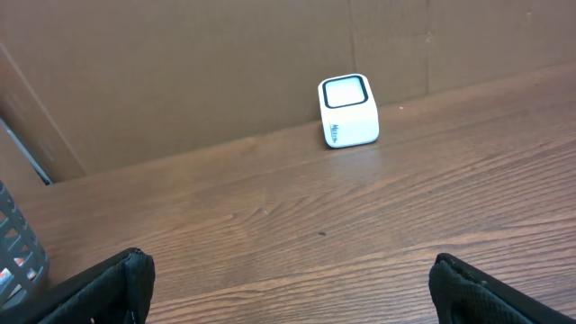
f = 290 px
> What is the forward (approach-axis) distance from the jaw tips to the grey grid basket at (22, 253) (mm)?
155 mm or so.
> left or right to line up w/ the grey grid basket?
The answer is left.
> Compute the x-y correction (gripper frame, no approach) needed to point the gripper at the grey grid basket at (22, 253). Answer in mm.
It's 274 mm left and 144 mm down.
